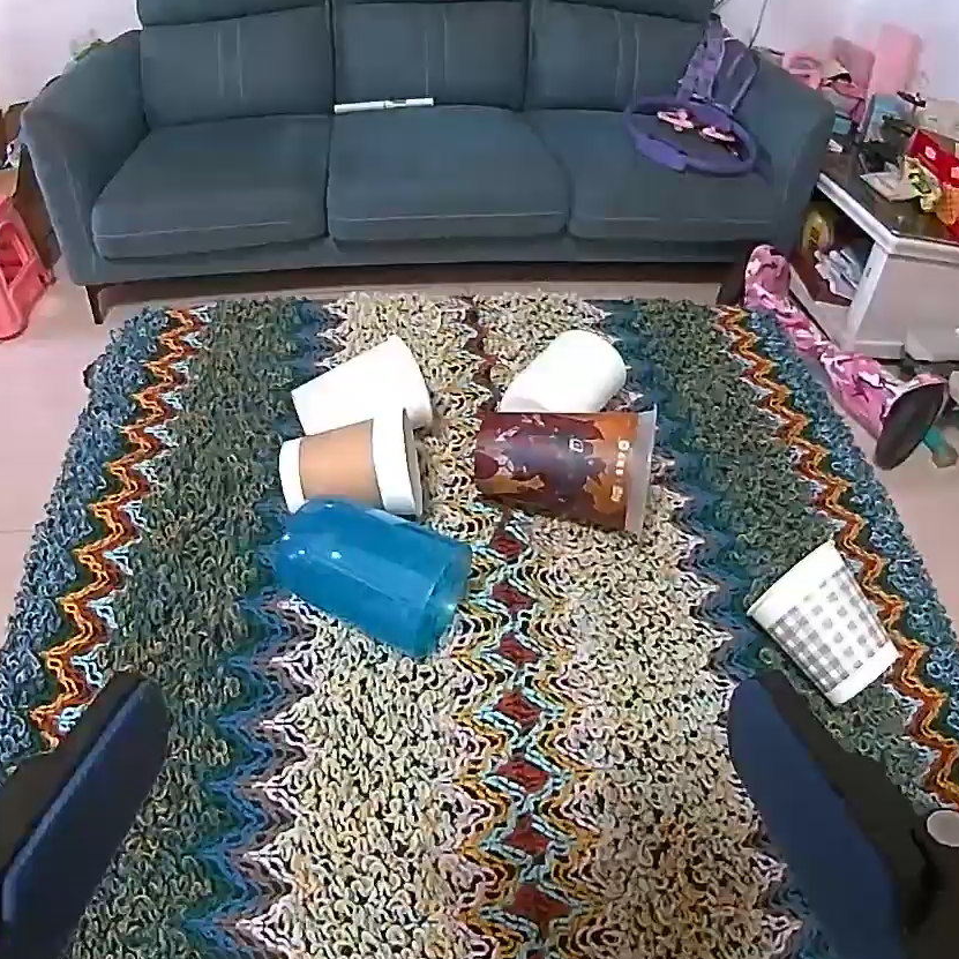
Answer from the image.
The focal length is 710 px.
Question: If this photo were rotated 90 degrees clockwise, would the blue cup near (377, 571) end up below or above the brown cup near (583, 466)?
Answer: above

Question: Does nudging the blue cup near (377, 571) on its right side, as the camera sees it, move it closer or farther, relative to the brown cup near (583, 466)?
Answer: farther

